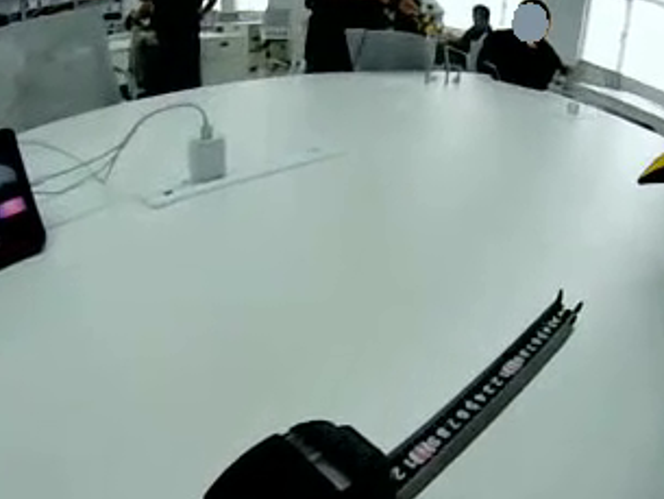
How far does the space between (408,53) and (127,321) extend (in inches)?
62.09

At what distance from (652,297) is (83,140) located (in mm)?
898

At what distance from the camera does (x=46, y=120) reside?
912mm

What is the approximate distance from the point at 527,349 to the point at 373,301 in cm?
12.8

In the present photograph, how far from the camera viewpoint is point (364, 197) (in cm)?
54.7

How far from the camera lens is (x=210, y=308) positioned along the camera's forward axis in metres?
0.346

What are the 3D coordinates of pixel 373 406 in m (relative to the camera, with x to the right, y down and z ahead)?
(0.026, 0.097, 0.275)

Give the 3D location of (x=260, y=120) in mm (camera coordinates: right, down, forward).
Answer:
(-132, -243, 835)

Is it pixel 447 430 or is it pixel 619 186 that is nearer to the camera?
pixel 447 430

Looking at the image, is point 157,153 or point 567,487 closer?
point 567,487

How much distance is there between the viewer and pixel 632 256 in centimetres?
49.3

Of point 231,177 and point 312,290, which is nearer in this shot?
point 312,290

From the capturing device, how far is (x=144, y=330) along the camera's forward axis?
32.0 centimetres

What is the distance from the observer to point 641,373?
1.022ft

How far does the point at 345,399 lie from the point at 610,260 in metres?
0.389

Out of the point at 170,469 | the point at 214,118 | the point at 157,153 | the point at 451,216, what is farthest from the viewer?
the point at 214,118

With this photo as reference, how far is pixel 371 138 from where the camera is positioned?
778 millimetres

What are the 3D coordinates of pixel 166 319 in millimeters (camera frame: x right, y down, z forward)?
(-126, 50, 332)

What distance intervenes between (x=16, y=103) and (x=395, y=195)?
2.951ft

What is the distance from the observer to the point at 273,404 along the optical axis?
270mm

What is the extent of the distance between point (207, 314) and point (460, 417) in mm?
199

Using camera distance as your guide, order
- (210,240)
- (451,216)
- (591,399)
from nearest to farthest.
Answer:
(591,399)
(210,240)
(451,216)

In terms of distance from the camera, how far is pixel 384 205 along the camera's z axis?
0.532m
